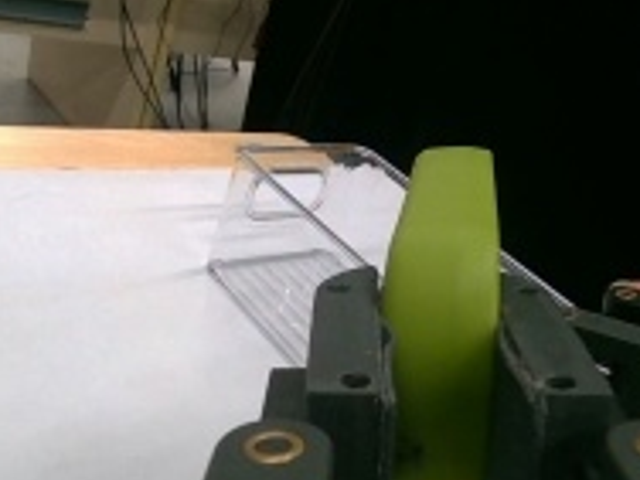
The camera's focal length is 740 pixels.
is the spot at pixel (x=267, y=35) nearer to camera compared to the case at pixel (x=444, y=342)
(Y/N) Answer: N.
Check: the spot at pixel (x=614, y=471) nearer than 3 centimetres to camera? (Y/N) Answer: N.
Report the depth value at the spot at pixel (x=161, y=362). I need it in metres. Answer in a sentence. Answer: The spot at pixel (x=161, y=362) appears at a camera distance of 0.331 metres.
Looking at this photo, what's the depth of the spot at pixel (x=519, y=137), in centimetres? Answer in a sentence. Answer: The camera is separated from the spot at pixel (x=519, y=137) by 130.4 centimetres.
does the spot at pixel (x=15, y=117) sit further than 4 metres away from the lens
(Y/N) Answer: N.
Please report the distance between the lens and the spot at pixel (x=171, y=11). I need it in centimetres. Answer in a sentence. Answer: In this image, the depth of the spot at pixel (x=171, y=11) is roughly 162.5 centimetres.
